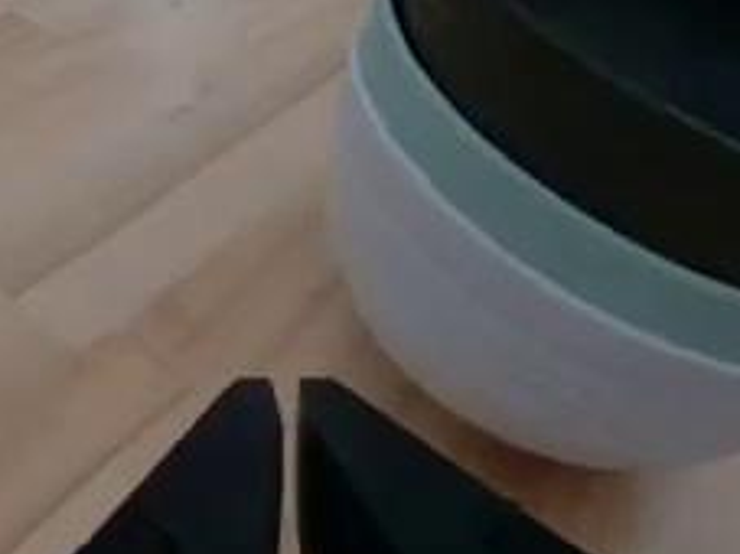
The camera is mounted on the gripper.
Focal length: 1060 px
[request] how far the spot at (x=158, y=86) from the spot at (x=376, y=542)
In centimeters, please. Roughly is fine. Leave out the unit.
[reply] 29
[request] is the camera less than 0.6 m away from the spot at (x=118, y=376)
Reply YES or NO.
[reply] YES.
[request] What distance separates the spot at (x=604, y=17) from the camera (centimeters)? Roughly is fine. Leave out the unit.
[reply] 31
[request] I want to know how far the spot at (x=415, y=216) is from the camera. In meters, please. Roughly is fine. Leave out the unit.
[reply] 0.22
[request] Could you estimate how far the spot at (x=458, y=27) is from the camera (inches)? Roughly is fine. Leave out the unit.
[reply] 8
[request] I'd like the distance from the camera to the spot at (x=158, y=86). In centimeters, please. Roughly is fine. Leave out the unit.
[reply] 34
